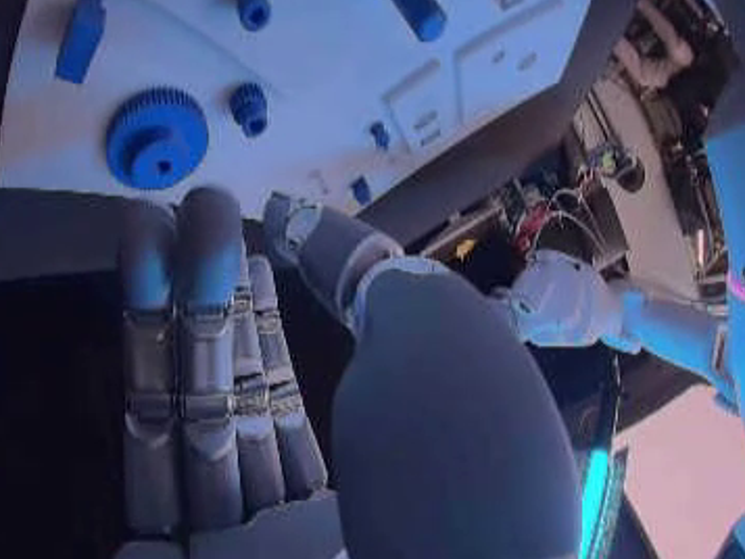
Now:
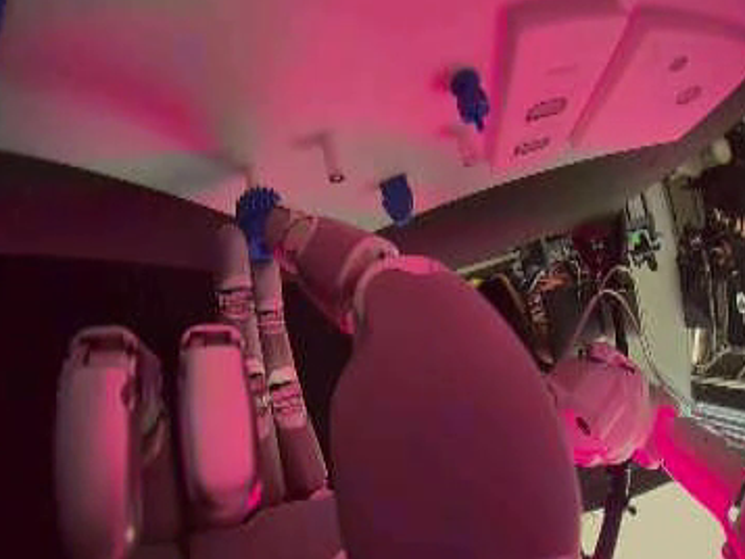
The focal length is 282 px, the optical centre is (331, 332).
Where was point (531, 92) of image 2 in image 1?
[412, 118]
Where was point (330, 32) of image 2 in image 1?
[312, 135]
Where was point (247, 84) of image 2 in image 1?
[280, 162]
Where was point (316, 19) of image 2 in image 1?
[306, 133]
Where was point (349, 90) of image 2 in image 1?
[323, 151]
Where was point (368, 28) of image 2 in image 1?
[326, 128]
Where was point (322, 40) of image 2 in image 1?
[309, 139]
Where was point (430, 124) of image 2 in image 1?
[367, 149]
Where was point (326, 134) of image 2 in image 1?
[316, 171]
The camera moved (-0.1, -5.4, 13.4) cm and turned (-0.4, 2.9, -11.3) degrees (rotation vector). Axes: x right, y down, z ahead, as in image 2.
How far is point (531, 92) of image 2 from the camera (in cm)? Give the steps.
In image 1: (412, 118)
Lens distortion: too large to triangulate
Depth ≈ 9.3 cm
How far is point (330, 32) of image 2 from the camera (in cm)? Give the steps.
In image 1: (312, 135)
Lens distortion: too large to triangulate
Depth ≈ 7.1 cm
